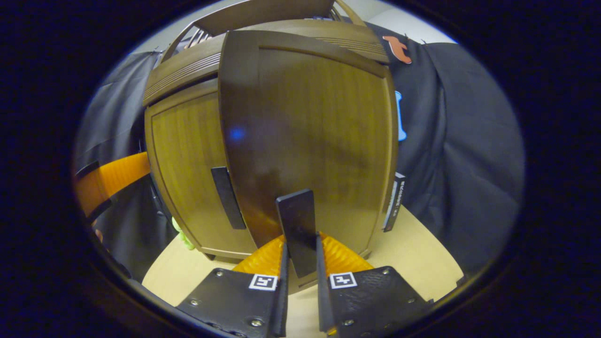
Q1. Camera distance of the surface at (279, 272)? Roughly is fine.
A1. Approximately 7 cm.

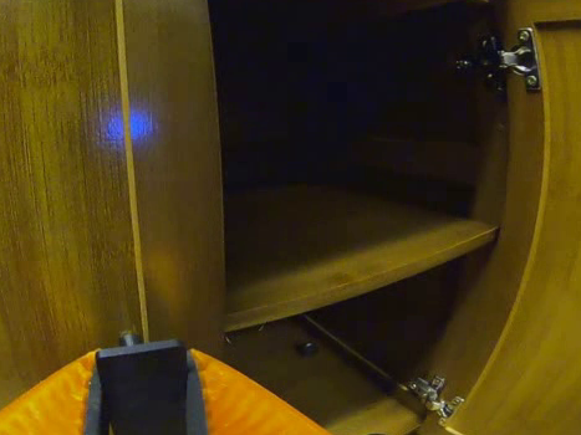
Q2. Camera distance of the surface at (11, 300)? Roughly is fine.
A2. Approximately 12 cm.

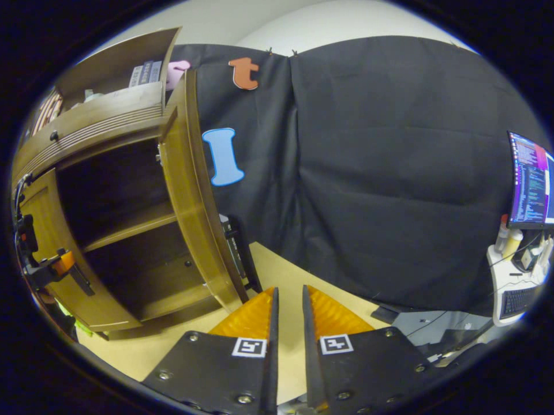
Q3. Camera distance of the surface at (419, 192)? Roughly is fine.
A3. Approximately 58 cm.

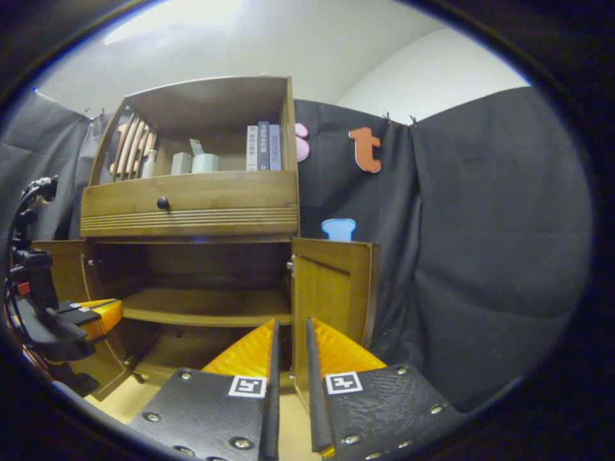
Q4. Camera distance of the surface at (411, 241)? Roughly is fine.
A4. Approximately 95 cm.

